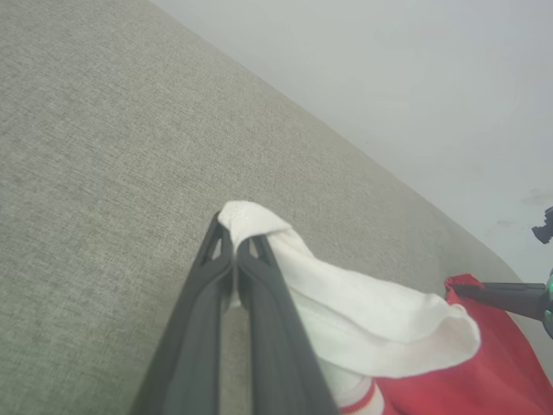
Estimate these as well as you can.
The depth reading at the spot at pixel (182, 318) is 6.4 centimetres.
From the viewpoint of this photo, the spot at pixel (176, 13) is 50.0 centimetres away.
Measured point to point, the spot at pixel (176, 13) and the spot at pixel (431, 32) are 43.1 centimetres apart.
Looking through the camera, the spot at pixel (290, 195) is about 25.7 centimetres away.
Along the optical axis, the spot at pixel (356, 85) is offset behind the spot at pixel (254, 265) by 49.9 centimetres.
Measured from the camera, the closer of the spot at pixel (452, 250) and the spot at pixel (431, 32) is the spot at pixel (452, 250).
